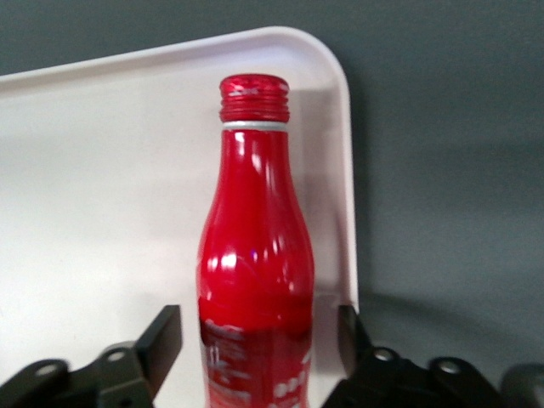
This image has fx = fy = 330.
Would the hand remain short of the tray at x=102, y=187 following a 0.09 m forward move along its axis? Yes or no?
No
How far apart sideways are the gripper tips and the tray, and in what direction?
Left 0.093 m
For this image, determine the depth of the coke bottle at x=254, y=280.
0.129 m
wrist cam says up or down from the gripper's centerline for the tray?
Up
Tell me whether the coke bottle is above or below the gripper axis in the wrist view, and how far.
Up 0.026 m
